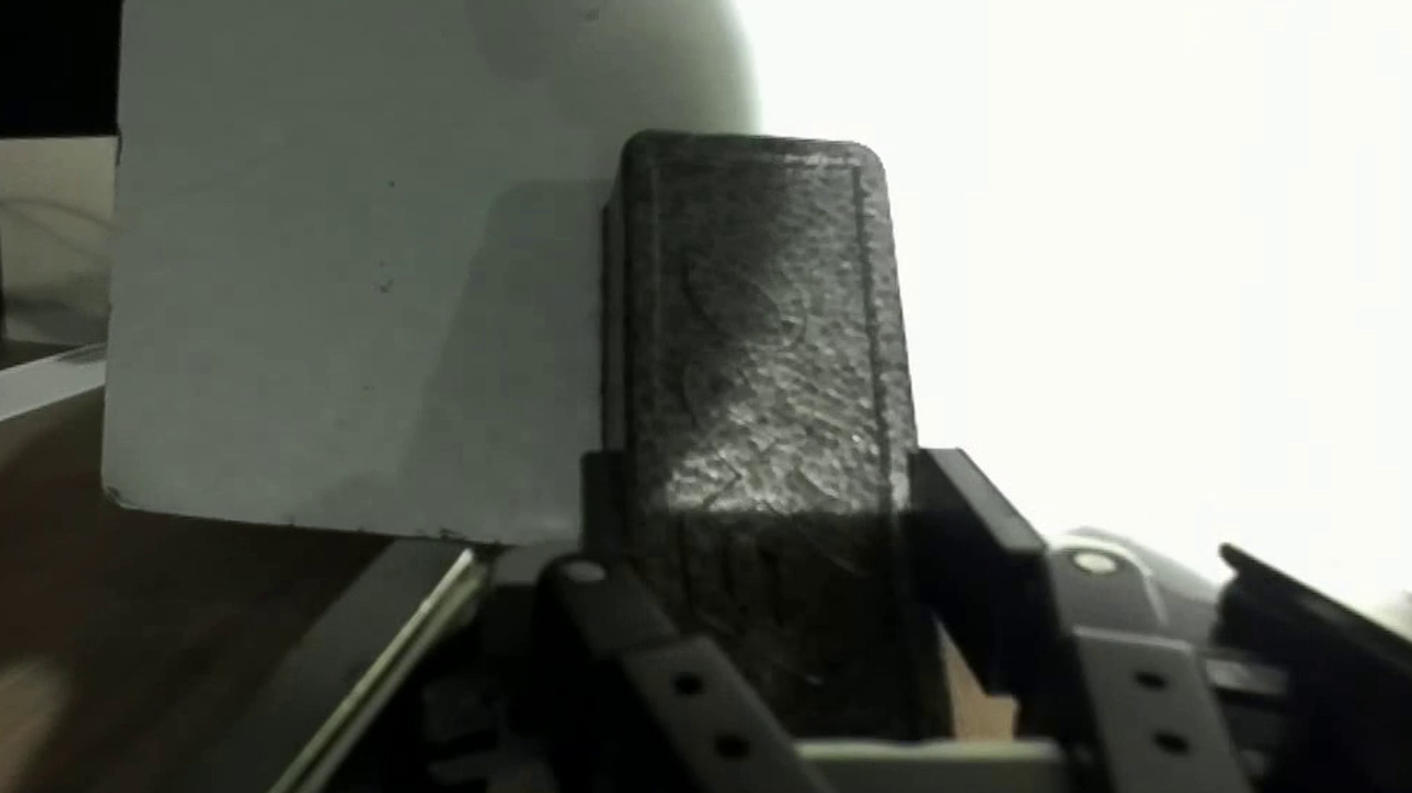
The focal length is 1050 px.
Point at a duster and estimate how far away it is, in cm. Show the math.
Position in the image: (766, 309)
Opposite edges: (608, 454), (914, 420)
Span in pixels = √((914 - 608)² + (454 - 420)²) = 308 px
True span ≈ 5.1 cm
Depth = focal length × true span / span in pixels = 1050 × 5.1 / 308 = 17.4 cm
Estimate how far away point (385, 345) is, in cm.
24.0
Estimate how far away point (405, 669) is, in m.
0.103
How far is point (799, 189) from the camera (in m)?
0.190
